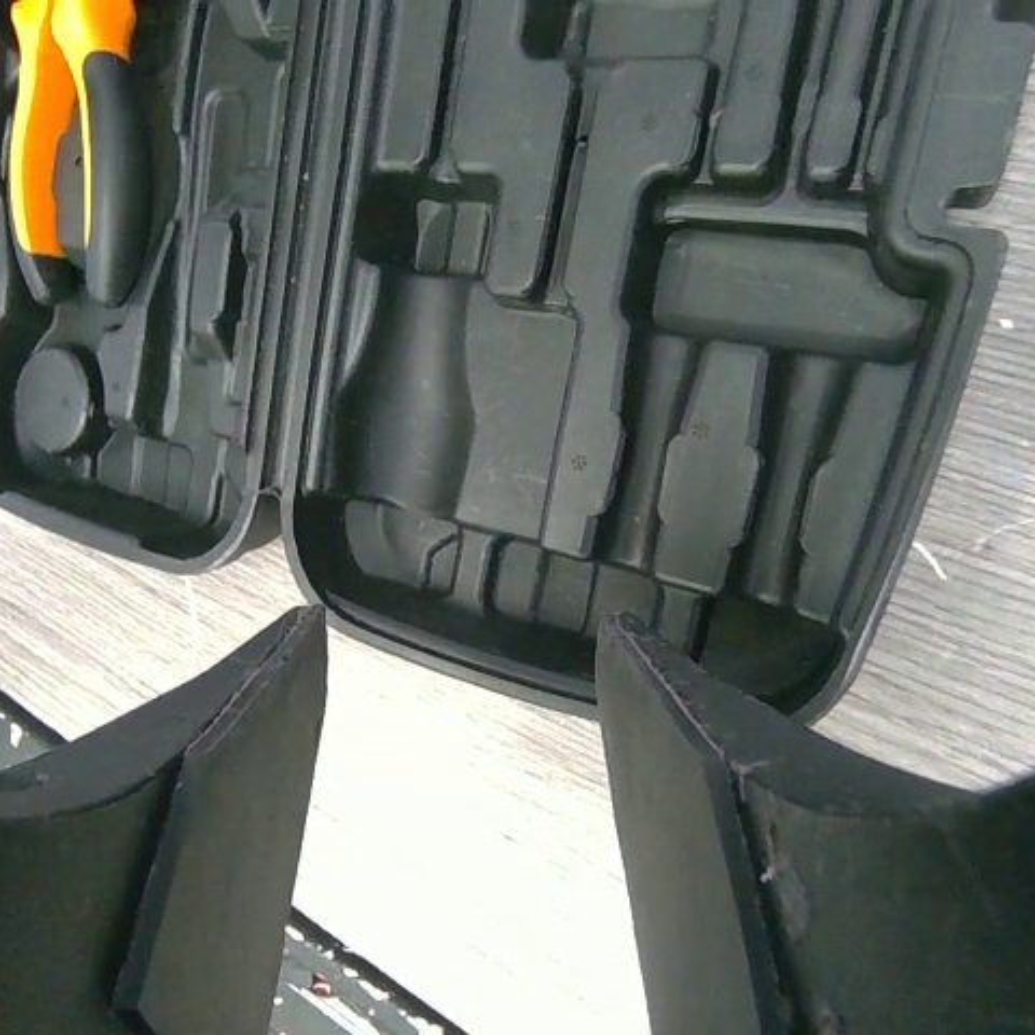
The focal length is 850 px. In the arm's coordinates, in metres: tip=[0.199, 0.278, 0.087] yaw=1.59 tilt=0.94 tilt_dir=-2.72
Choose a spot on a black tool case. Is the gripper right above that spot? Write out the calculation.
Black tool case: pixel (566, 313)
Going straight down, the gripper lands at: (569, 597)
Offset right in the picture ≈ 0.001 m
Offset up in the picture ≈ 0.063 m
Picture right, in the arm's axes = (cos(yaw), sin(yaw)) = (cos(1.59), sin(1.59)) = (-0.019, 1.000)
Picture up, in the arm's axes = (-sin(yaw), cos(yaw)) = (-1.000, -0.019)
Move = offset right × picture right + offset up × picture up = 0.001 × (-0.019, 1.000) + 0.063 × (-1.000, -0.019) = (-0.063, 0.000) m
Target = tip + move = (0.199, 0.278) + (-0.063, 0.000) = (0.136, 0.278) m
Length of the move = √((-0.063)² + 0.000²) = 0.063 m
Lined up (within 0.02 m)? 0.063 ≥ 0.02, so no
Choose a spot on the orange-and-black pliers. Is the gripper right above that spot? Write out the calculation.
Orange-and-black pliers: pixel (74, 42)
Going straight down, the gripper lands at: (569, 597)
Offset right in the picture ≈ -0.145 m
Offset up in the picture ≈ 0.154 m
Picture right, in the arm's axes = (cos(yaw), sin(yaw)) = (cos(1.59), sin(1.59)) = (-0.019, 1.000)
Picture up, in the arm's axes = (-sin(yaw), cos(yaw)) = (-1.000, -0.019)
Move = offset right × picture right + offset up × picture up = -0.145 × (-0.019, 1.000) + 0.154 × (-1.000, -0.019) = (-0.151, -0.148) m
Target = tip + move = (0.199, 0.278) + (-0.151, -0.148) = (0.048, 0.130) m
Length of the move = √((-0.151)² + (-0.148)²) = 0.211 m
Lined up (within 0.02 m)? 0.211 ≥ 0.02, so no
